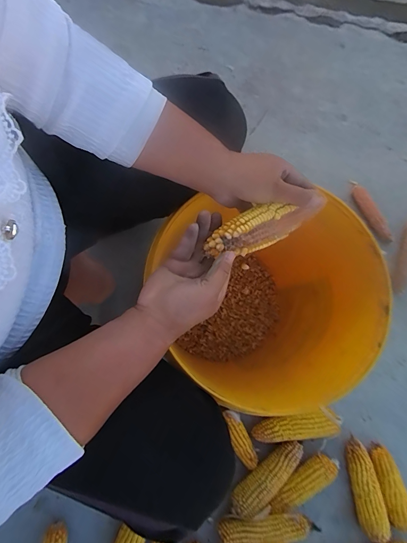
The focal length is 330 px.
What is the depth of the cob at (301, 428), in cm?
67.6
